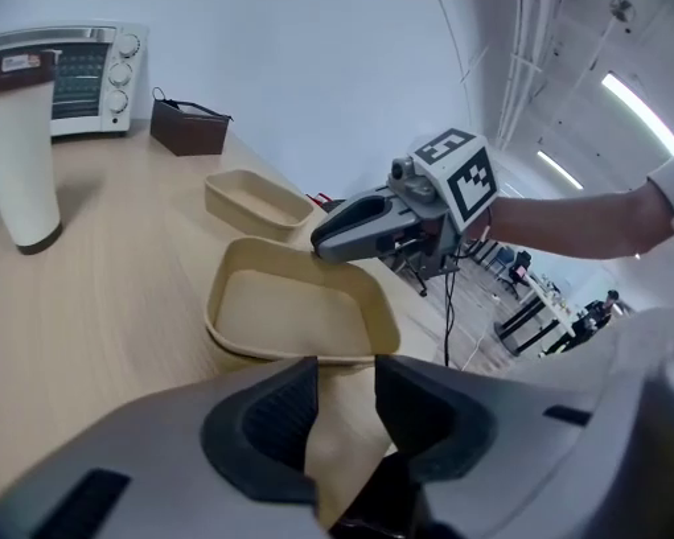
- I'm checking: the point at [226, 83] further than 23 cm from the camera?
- Yep.
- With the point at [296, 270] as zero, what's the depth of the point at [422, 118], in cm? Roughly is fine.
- 130 cm.
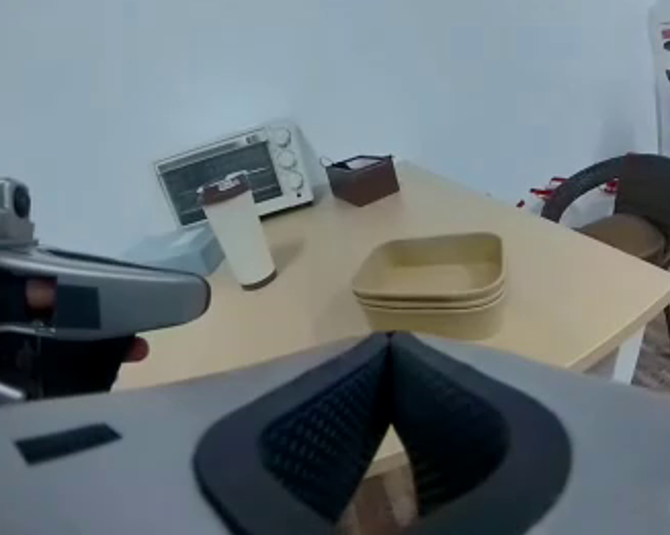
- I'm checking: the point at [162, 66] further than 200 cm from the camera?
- Nope.
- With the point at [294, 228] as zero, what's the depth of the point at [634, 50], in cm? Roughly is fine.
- 16 cm.
